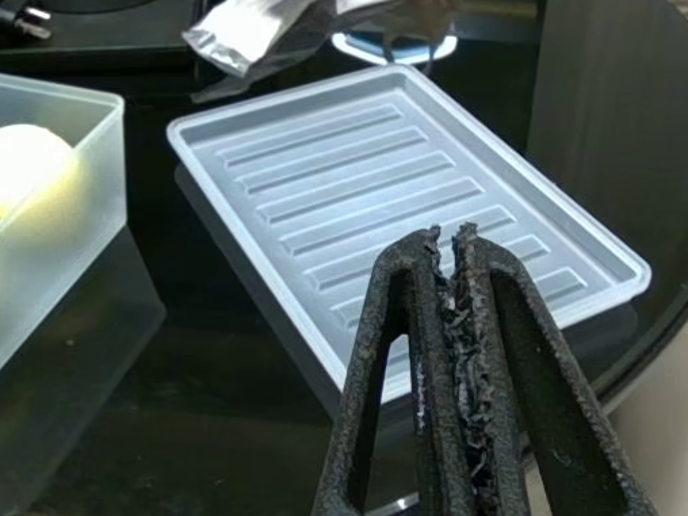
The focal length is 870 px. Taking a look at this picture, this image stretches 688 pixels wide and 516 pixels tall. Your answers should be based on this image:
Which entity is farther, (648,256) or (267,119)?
(267,119)

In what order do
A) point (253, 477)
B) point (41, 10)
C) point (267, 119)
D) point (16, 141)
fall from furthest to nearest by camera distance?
point (41, 10) → point (267, 119) → point (16, 141) → point (253, 477)

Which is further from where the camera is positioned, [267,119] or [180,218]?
[267,119]

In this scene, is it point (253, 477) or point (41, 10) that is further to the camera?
point (41, 10)

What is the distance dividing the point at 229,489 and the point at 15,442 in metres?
0.103

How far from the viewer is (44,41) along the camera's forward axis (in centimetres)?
68.4

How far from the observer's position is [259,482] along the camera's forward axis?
0.385 metres

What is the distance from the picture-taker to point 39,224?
0.432 meters

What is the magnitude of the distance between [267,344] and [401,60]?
0.304m

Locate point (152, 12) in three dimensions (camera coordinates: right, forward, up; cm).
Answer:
(-15.2, 71.8, 19.6)

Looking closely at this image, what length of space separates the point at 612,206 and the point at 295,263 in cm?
19.7

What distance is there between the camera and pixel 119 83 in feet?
2.124

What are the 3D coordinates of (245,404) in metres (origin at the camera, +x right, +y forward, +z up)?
(-0.046, 0.419, -0.068)

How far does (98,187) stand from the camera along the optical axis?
47.9cm

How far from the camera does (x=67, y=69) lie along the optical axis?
656 mm

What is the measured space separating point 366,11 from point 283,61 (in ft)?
0.345

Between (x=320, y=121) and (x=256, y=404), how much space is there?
0.247 m

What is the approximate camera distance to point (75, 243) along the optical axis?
470 millimetres

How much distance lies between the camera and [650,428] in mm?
797

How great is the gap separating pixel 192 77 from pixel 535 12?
0.936 feet

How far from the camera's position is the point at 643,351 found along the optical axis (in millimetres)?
444

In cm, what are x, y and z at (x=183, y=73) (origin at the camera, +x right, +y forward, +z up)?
(-11.6, 65.5, 13.5)

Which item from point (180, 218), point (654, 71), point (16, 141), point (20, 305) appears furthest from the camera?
point (654, 71)
